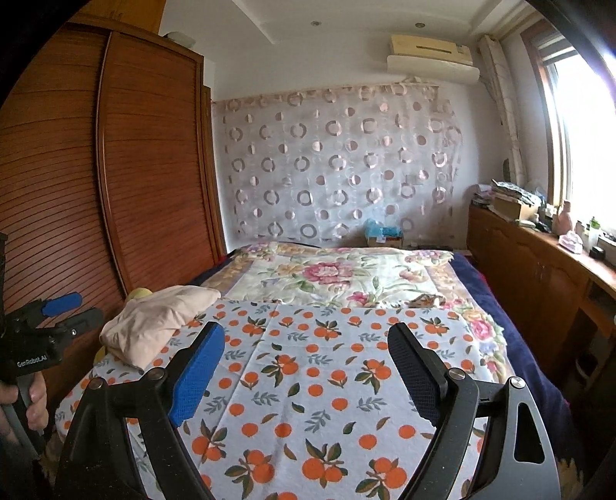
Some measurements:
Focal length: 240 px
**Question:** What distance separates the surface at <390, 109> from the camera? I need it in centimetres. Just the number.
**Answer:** 159.1

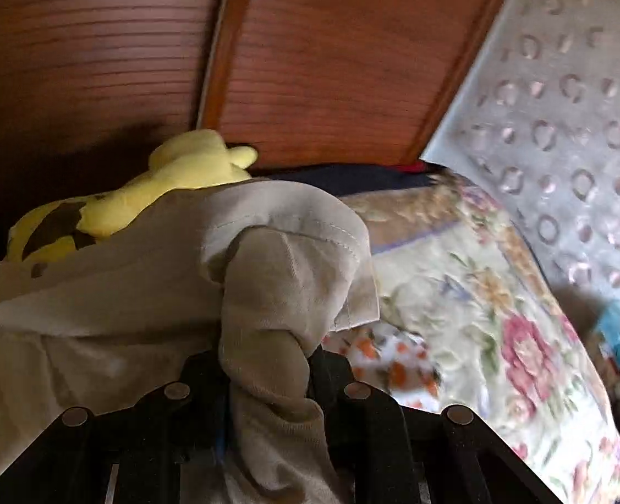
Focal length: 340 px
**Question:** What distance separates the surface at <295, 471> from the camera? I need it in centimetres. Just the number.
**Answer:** 7.1

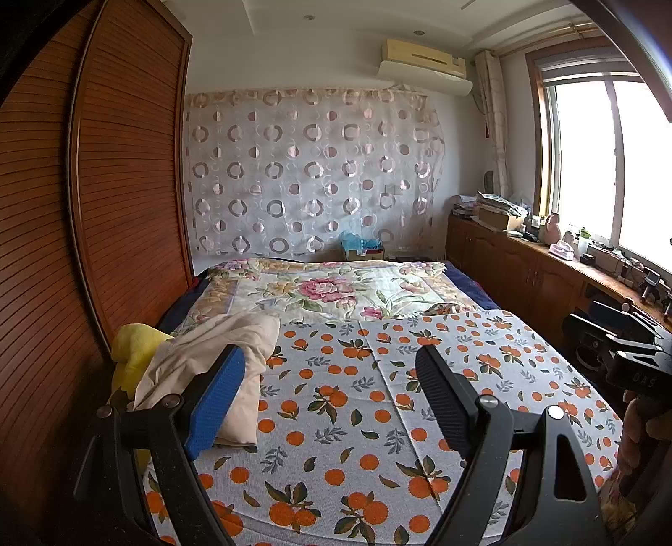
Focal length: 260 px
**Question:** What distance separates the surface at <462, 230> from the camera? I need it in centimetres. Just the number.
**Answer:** 197.8

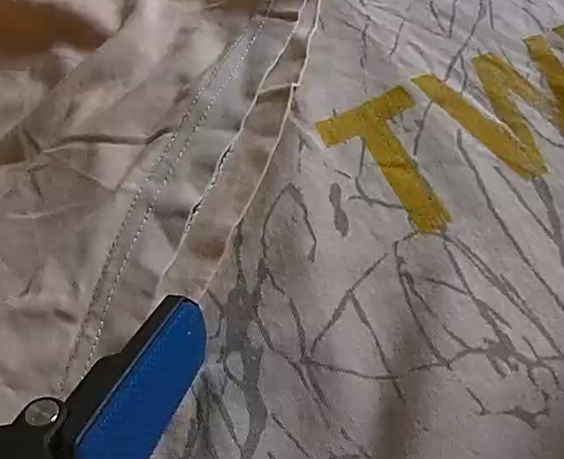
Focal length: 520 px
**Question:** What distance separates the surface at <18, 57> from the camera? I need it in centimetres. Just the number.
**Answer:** 18.6

